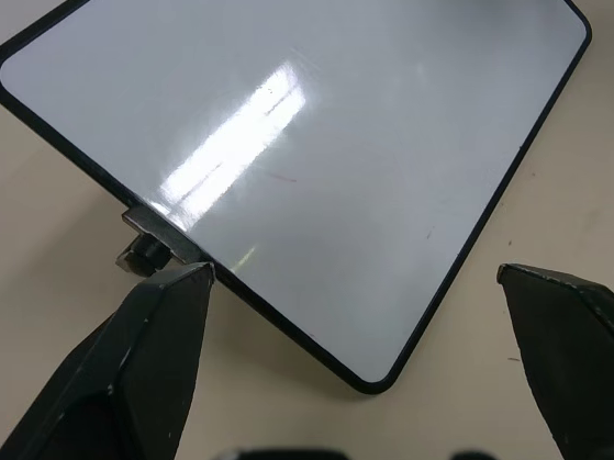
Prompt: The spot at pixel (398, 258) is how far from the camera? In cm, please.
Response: 19.0 centimetres.

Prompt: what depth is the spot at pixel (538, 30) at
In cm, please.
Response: 25.7 centimetres.

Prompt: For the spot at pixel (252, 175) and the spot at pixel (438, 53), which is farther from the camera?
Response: The spot at pixel (438, 53).

